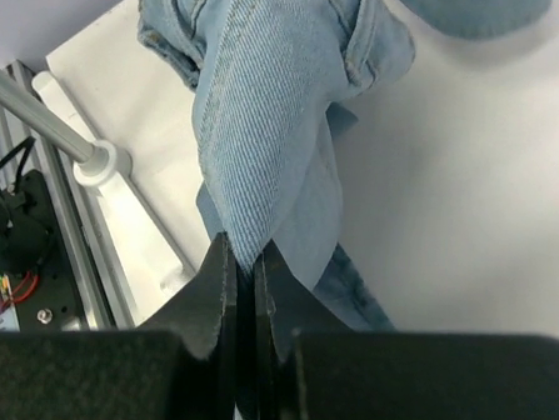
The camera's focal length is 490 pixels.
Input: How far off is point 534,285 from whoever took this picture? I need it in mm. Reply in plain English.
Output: Somewhere near 370 millimetres.
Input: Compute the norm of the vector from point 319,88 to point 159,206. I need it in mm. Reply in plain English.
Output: Estimated: 372 millimetres.
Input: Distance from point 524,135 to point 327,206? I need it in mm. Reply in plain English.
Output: My estimate is 298 millimetres.
